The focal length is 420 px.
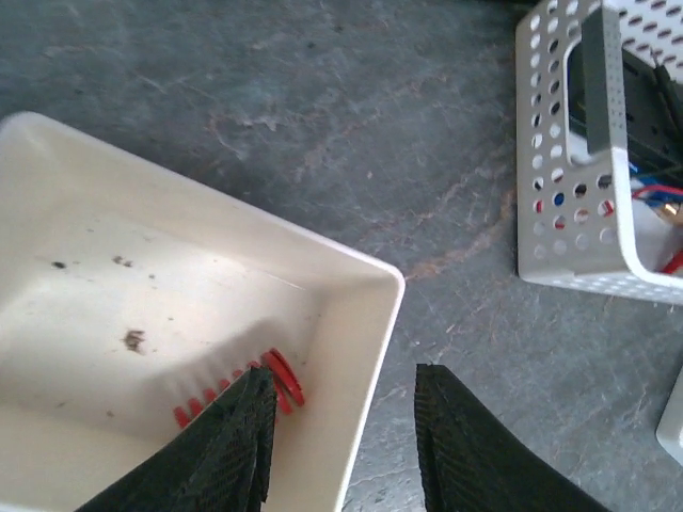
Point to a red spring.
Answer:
(280, 382)

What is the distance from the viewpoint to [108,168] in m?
0.149

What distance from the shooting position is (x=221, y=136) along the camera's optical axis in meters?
0.222

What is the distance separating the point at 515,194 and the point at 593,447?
6.90 inches

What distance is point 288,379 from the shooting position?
185 millimetres

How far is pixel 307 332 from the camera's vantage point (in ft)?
0.720

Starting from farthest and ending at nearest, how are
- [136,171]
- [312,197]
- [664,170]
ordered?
[664,170] > [312,197] > [136,171]

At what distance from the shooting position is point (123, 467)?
181mm

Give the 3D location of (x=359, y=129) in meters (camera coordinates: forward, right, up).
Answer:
(0.251, 0.007, 0.079)

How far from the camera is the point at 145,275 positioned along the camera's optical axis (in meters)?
0.196

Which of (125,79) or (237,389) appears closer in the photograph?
(237,389)

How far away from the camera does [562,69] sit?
252 mm

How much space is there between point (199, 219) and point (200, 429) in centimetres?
11.8

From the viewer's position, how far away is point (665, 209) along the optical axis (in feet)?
1.060

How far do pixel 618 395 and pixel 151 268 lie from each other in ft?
1.013

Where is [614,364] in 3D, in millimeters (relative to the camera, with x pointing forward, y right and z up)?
(289, 187, -73)

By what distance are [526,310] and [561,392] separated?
58mm

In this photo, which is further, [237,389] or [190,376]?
[190,376]
